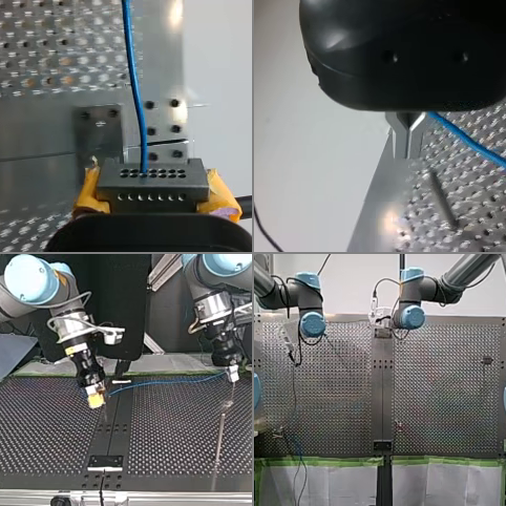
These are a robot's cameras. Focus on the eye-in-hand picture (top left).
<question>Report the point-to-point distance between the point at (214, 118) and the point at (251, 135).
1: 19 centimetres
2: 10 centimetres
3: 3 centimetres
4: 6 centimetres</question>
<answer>4</answer>
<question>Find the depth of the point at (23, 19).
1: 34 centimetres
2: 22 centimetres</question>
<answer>1</answer>
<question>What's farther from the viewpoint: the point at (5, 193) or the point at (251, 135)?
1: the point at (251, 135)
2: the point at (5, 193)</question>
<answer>1</answer>
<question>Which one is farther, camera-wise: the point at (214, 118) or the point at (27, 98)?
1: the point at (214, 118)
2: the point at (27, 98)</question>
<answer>1</answer>
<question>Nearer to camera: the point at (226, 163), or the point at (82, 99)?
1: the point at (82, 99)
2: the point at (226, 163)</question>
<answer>1</answer>
